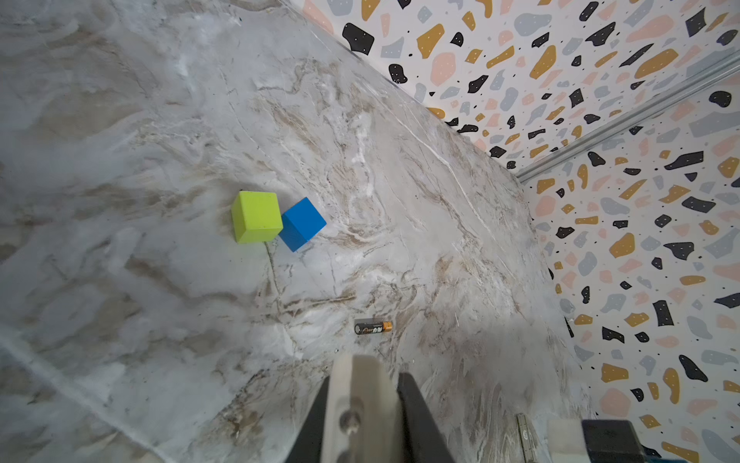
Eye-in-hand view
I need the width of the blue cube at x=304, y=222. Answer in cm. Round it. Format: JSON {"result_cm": 4}
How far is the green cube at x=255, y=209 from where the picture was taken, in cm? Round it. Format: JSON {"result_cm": 20}
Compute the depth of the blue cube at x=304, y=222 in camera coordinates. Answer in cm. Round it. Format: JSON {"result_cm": 23}
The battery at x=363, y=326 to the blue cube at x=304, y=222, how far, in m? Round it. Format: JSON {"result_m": 0.11}
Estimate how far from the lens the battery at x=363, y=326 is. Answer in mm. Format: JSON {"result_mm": 257}
